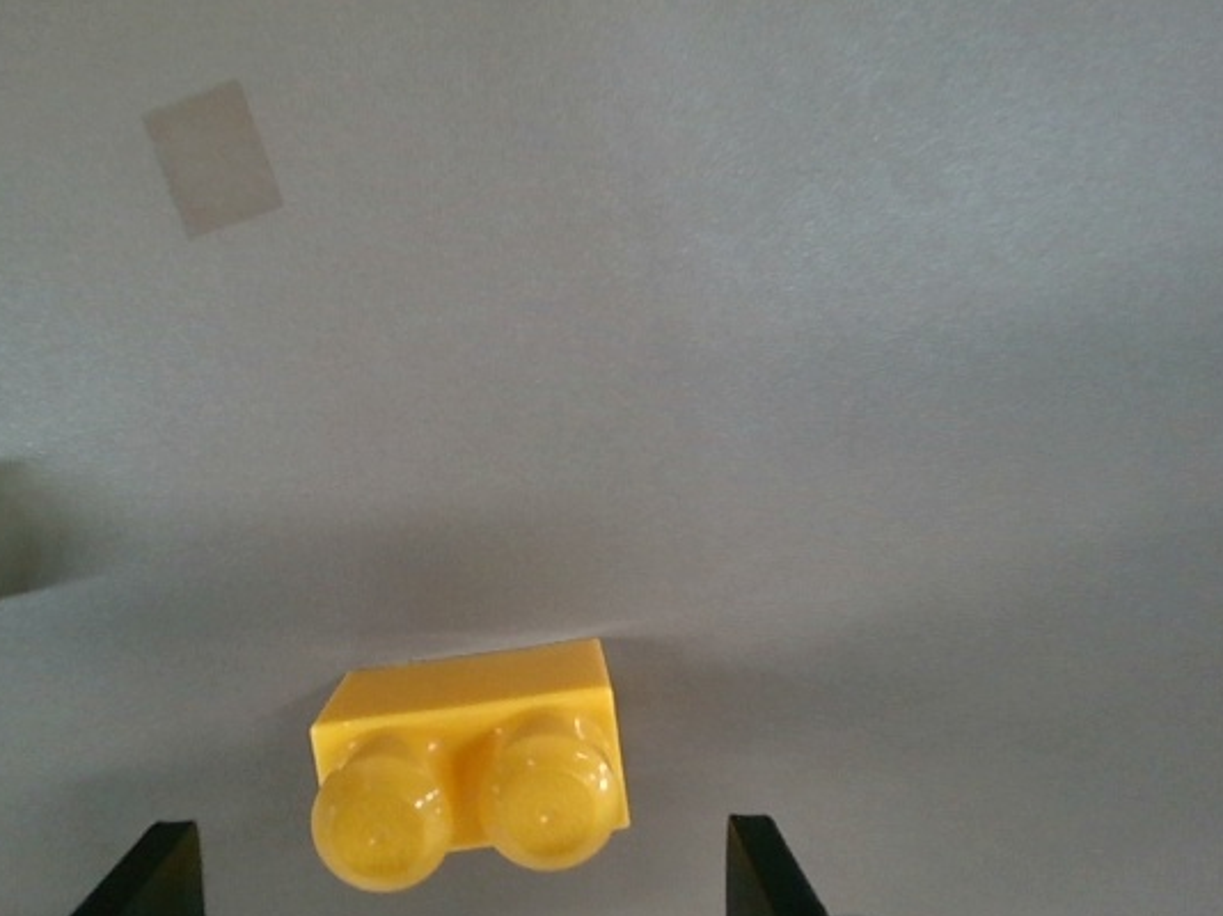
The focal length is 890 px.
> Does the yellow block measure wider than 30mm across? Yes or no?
yes
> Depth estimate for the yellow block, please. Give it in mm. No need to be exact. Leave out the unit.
180
